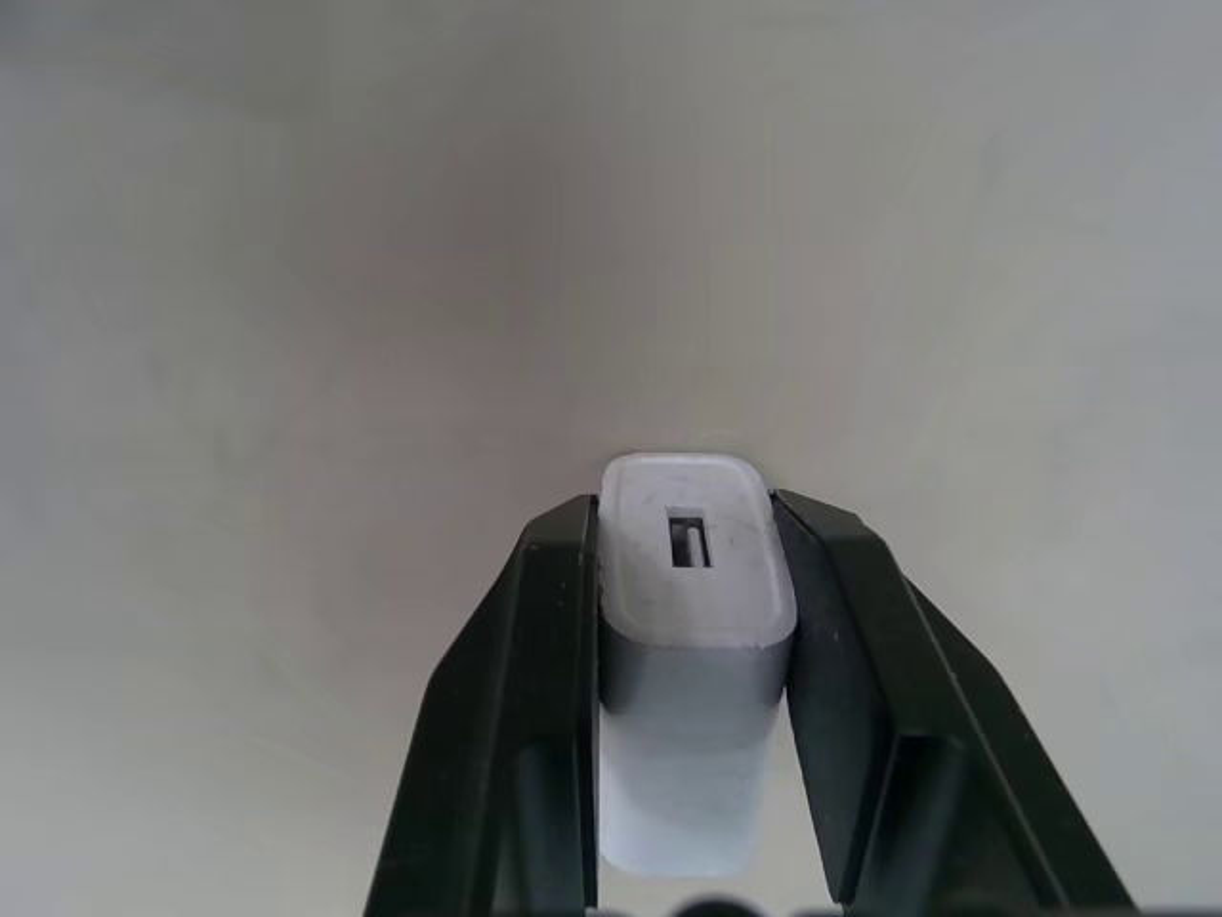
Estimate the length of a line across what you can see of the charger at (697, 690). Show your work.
True size ≈ 5.8 cm
Edges: (696, 453), (698, 875)
Size in the image = √((698 − 696)² + (875 − 453)²) = 422 px
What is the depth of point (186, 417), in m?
0.107
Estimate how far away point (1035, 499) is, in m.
0.109
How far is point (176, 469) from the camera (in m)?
0.113
